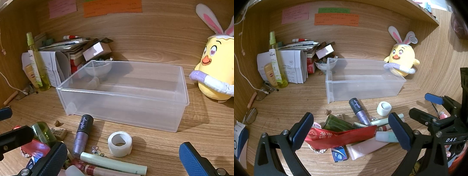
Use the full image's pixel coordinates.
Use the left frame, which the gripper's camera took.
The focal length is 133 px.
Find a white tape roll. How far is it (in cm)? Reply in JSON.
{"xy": [120, 141], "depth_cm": 23.2}
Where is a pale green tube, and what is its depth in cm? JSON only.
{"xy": [113, 164], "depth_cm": 18.5}
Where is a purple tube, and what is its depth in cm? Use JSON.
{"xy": [82, 135], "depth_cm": 22.5}
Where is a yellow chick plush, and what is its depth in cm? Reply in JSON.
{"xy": [222, 66], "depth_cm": 22.7}
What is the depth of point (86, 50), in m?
0.397
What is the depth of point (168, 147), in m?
0.215
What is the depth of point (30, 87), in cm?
44.1
